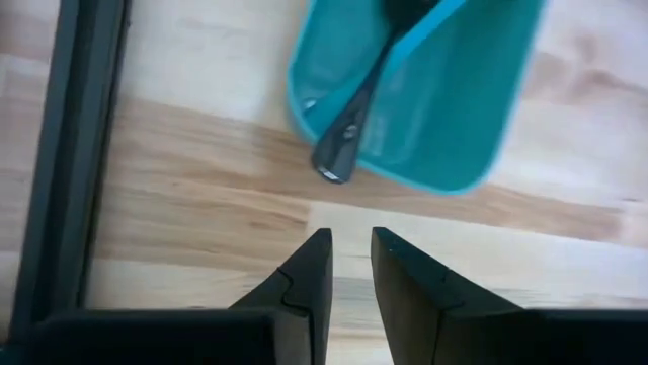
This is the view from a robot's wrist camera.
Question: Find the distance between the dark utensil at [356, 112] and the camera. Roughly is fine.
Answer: 133 millimetres.

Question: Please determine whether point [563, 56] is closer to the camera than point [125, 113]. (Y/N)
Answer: N.

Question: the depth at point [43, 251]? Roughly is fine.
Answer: 139 millimetres.

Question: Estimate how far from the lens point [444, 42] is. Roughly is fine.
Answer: 200 millimetres.

